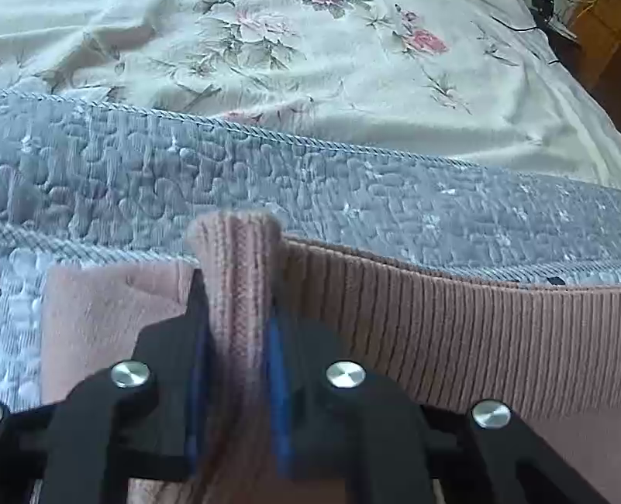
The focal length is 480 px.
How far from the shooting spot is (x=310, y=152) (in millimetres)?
490

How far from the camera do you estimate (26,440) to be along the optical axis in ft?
0.21

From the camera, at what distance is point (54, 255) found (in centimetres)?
30.6

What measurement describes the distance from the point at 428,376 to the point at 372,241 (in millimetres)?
303

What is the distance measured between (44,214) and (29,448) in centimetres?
29.6

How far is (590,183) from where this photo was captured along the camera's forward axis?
0.66 m

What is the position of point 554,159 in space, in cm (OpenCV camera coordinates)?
(38.3, -12.6, 66.0)

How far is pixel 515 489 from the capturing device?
0.198ft

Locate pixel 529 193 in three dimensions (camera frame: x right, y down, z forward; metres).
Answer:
(0.288, -0.065, 0.574)

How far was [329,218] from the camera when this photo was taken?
455 millimetres

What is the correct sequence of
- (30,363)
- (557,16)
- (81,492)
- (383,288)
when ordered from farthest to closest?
1. (557,16)
2. (30,363)
3. (383,288)
4. (81,492)

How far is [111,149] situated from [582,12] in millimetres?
2380

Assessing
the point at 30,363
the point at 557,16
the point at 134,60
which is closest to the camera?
the point at 30,363

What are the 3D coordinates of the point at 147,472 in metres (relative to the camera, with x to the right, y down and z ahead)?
(-0.024, 0.036, 0.066)

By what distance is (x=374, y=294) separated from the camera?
15.5 cm

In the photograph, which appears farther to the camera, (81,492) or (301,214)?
(301,214)

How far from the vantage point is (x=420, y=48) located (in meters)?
0.75

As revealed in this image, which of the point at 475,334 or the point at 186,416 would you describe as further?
the point at 475,334

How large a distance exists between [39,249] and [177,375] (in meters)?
0.28

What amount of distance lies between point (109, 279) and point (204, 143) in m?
0.18

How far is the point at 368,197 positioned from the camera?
0.49 metres

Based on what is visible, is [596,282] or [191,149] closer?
[191,149]

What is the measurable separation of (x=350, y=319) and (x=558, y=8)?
7.947 feet
